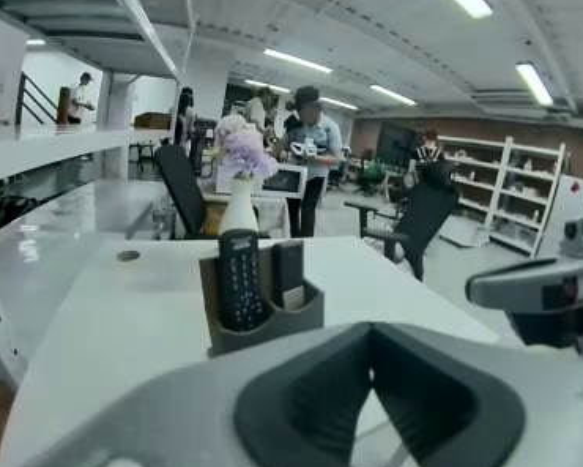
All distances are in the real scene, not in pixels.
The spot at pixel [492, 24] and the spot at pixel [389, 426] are 3.4 m apart.
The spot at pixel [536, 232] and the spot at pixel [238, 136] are 4.6 m apart.
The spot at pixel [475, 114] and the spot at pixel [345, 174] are 3.1 m apart.
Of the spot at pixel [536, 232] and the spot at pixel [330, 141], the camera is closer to the spot at pixel [330, 141].
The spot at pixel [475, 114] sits 3.5 m from the camera.
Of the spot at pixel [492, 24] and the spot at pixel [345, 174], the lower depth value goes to the spot at pixel [492, 24].
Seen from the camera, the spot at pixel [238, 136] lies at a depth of 0.5 m.
